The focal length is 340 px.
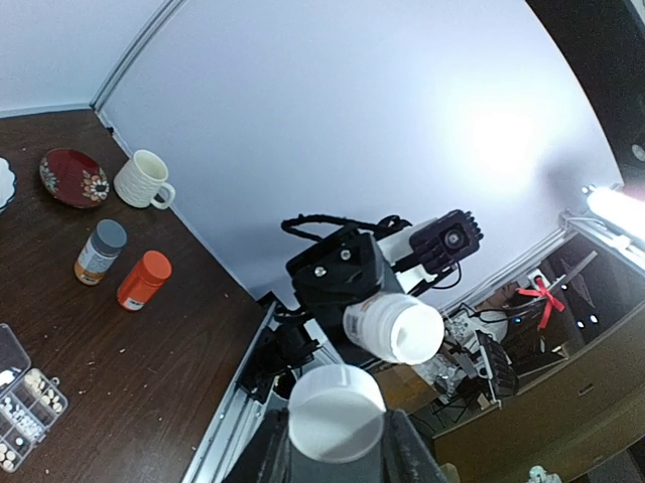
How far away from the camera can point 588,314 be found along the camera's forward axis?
3.548 metres

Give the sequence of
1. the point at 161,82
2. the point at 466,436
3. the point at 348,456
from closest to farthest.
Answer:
the point at 348,456
the point at 161,82
the point at 466,436

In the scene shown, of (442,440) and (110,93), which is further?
(442,440)

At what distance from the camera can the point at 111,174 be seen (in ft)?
2.058

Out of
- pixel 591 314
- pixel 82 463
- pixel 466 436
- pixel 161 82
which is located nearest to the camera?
pixel 82 463

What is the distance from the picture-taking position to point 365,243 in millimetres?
226

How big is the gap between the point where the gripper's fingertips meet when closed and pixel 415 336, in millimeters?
57

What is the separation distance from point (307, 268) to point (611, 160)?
84.2 cm

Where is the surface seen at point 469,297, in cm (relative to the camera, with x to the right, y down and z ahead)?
(34.0, 11.3, 78.8)

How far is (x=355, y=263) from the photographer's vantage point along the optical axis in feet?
0.733

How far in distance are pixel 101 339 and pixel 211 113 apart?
550 millimetres

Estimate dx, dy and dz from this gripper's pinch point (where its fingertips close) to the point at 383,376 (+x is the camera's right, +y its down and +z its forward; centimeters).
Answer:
(14.4, 29.8, 80.6)

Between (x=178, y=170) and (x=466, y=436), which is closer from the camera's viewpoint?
(x=178, y=170)

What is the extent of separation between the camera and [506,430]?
2.325 m

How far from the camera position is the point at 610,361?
6.564 ft

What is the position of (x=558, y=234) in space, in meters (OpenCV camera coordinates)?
(0.560, -0.041, 0.708)

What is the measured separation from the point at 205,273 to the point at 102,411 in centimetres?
40.3

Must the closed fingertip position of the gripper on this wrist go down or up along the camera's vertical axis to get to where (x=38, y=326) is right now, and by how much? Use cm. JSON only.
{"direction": "down", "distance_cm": 5.0}

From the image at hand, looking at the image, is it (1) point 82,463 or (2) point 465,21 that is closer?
(1) point 82,463

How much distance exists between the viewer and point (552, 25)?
53.7cm

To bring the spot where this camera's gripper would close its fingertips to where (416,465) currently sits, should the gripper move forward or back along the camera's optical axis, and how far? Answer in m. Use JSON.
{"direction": "back", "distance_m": 0.027}

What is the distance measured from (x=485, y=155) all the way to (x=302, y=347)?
557mm

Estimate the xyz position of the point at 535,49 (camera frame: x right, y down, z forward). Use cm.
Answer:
(45.5, -45.0, 57.1)

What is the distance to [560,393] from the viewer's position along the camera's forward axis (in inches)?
85.71

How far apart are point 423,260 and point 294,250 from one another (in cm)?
58.0

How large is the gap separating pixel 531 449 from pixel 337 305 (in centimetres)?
284.8

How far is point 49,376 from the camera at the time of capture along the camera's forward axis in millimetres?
314
